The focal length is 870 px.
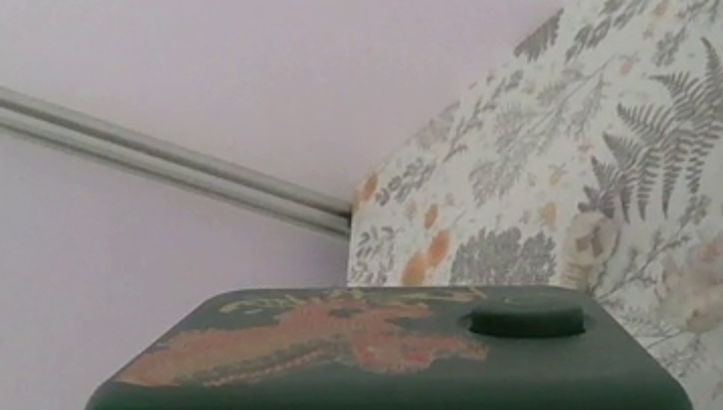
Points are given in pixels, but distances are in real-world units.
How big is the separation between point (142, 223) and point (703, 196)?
1.773ft

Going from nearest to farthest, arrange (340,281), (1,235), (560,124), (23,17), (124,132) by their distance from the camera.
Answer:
(560,124)
(23,17)
(1,235)
(124,132)
(340,281)

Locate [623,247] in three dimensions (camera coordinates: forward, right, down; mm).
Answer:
(526, 160, 26)

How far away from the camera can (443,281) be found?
700mm

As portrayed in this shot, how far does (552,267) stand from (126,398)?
52.6 cm

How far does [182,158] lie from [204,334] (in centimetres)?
79.2

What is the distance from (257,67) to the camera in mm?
753

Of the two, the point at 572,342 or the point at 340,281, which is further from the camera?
the point at 340,281

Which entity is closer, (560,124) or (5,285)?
(560,124)

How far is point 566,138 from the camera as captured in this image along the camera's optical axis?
61.1 centimetres

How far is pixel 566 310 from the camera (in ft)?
0.312

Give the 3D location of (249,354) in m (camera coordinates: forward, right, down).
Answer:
(0.088, -0.011, 0.015)

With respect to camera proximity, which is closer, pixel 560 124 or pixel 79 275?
pixel 560 124

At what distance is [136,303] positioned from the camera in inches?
31.59

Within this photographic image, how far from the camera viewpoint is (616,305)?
0.515m

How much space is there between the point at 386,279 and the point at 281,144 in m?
0.175

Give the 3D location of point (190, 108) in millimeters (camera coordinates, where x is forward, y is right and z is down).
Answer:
(809, -156, -88)

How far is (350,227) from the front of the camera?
94.3cm

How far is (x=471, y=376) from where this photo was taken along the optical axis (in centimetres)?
7.9

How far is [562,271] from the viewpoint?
0.568 meters

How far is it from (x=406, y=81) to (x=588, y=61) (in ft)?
0.619

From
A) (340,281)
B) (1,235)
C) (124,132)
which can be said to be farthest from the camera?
(340,281)

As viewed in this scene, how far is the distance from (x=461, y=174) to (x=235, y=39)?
0.710ft
